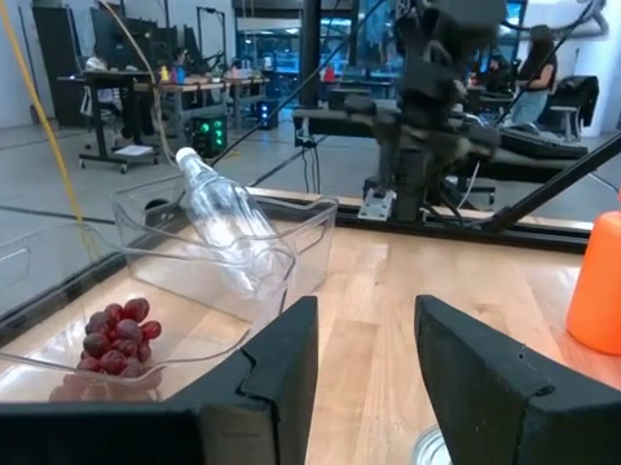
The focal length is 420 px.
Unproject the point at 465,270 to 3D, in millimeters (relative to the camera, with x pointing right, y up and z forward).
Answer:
(220, -54, 588)

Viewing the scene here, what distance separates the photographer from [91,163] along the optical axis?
184.18 inches

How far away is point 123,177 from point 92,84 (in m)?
0.99

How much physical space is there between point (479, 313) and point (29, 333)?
1.603 feet

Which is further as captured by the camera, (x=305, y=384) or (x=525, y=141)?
(x=525, y=141)

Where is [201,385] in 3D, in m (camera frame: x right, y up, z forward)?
(-0.016, -0.023, 0.062)

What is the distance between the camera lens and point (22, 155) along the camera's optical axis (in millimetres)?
5050

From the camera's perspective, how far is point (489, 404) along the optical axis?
66 millimetres

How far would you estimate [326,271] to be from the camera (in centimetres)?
57.8

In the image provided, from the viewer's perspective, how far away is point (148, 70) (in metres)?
4.33

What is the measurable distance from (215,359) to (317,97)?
0.94 meters

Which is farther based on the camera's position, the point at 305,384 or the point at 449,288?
the point at 449,288

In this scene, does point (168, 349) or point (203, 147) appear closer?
point (168, 349)

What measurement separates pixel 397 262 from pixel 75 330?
0.41 meters

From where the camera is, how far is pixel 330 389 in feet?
1.20

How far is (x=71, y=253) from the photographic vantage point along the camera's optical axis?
52.0 centimetres

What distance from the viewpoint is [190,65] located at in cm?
493.9
